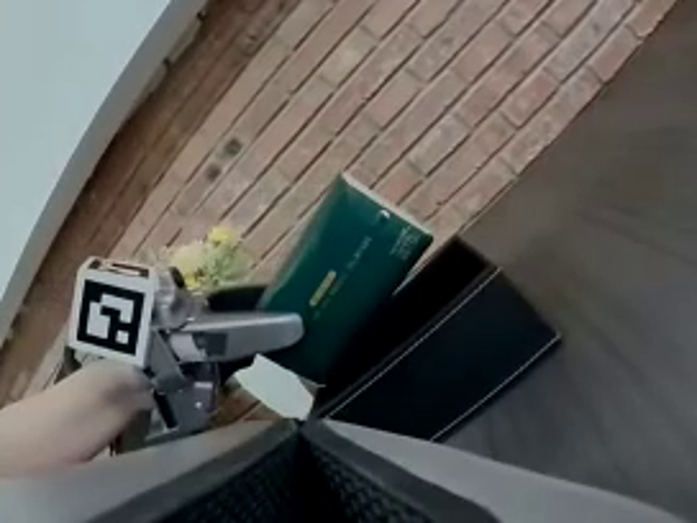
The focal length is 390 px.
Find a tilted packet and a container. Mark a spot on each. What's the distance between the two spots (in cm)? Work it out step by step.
Tilted packet: at (344, 262), depth ≈ 28.3 cm
Container: at (439, 347), depth ≈ 27.8 cm
Difference in the image plane ≈ 9.7 cm
Depth difference = 28.3 - 27.8 = 0.5 cm
Distance = √(difference in the image plane² + depth difference²) = √(9.7² + 0.5²) = 9.7 cm
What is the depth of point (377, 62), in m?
0.657
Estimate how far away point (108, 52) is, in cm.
64.3
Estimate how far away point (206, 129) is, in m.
0.767
